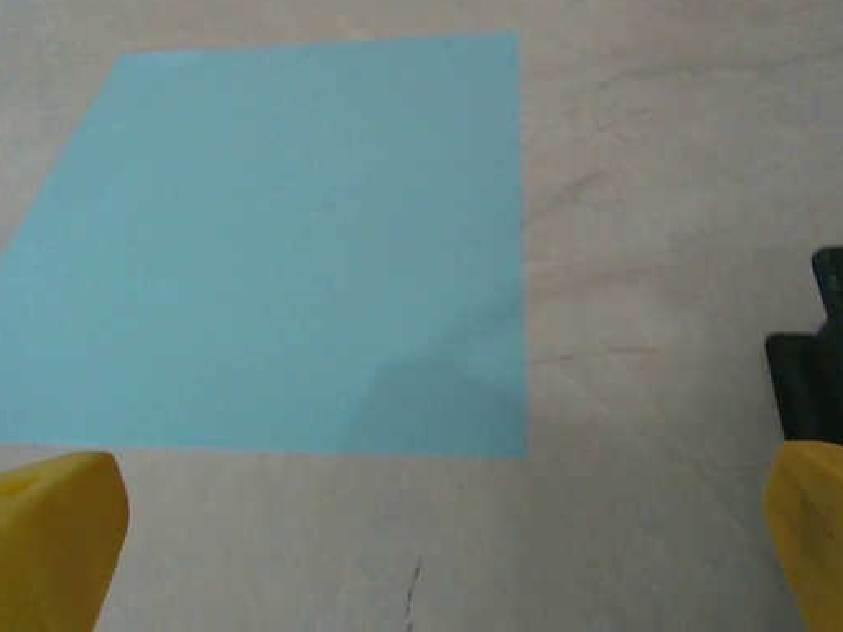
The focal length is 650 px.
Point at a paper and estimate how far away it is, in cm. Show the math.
Pixel: (264, 255)
Opposite edges: (10, 244), (521, 244)
Size in the image = 521 − 10 = 511 px
Actual size ≈ 18.8 cm
Depth = focal length × actual size ÷ size in the image = 650 × 18.8 ÷ 511 = 23.9 cm
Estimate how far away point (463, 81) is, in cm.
26.9
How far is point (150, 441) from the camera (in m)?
0.184
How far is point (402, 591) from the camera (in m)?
0.154
